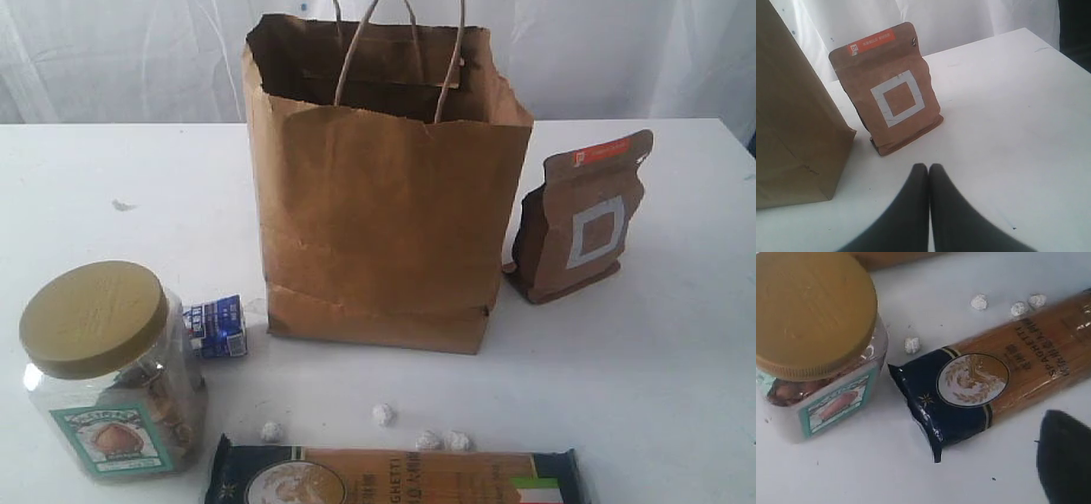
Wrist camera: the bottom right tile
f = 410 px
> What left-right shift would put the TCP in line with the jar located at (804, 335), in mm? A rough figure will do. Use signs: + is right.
-49
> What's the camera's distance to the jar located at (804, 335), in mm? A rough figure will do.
249
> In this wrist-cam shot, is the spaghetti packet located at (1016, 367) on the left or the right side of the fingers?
right
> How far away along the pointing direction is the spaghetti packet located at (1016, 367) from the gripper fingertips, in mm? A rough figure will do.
264
